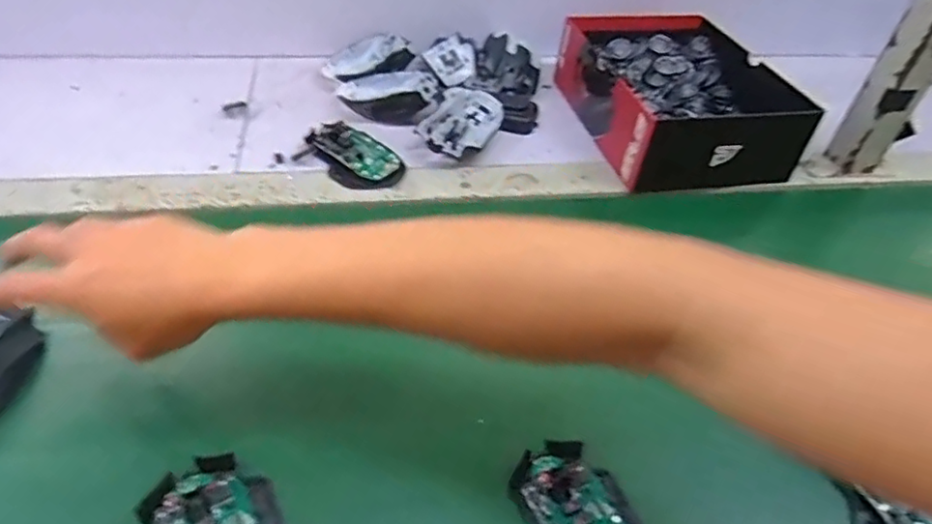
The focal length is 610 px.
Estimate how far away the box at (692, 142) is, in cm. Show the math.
Endpoints: (567, 103), (818, 104)
Physical size: about 28.6 cm
Apparent size = sqrt((818 - 567)^2 + (104 - 103)^2) = 251 px
Distance from the camera = focal length * physical size / apparent size = 610 * 28.6 / 251 = 69.5 cm
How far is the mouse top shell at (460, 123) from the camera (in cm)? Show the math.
Endpoints: (487, 92), (437, 152)
Physical size: about 8.4 cm
Apparent size = sqrt((487 - 437)^2 + (152 - 92)^2) = 78 px
Distance from the camera = focal length * physical size / apparent size = 610 * 8.4 / 78 = 65.7 cm
